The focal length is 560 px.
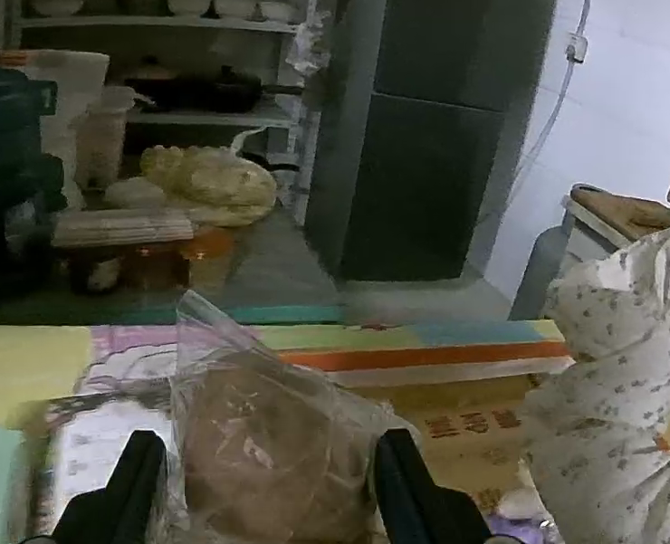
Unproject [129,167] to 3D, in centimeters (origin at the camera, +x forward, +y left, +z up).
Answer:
(146.7, 56.9, 30.0)

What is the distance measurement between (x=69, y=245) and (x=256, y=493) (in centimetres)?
89.3

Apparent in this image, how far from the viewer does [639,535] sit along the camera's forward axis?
108mm

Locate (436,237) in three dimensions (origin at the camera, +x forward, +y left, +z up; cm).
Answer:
(222.7, -41.3, 14.0)

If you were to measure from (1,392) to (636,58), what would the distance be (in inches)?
75.87

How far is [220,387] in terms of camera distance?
0.11 meters

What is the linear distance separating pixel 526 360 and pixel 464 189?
181.5cm

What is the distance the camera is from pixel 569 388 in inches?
5.11

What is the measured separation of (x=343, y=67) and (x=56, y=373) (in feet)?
6.20

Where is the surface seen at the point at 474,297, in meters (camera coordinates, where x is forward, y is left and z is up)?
(2.288, -0.589, -0.103)

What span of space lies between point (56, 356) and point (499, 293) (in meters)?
2.21

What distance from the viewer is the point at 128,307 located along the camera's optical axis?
91.6 centimetres

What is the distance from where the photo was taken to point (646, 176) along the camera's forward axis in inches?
62.26

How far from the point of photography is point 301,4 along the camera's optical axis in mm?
1795

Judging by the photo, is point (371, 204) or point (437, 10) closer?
point (437, 10)

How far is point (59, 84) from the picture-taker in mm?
1068

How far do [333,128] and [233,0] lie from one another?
2.107 feet

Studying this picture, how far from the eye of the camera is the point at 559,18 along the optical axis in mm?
1869

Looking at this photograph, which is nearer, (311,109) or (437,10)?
(437,10)

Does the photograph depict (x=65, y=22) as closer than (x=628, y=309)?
No

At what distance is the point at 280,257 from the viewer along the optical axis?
3.770 feet

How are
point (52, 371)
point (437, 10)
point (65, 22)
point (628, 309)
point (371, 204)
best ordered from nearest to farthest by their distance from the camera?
point (628, 309) < point (52, 371) < point (65, 22) < point (437, 10) < point (371, 204)

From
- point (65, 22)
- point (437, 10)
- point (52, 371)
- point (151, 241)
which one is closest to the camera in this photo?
point (52, 371)
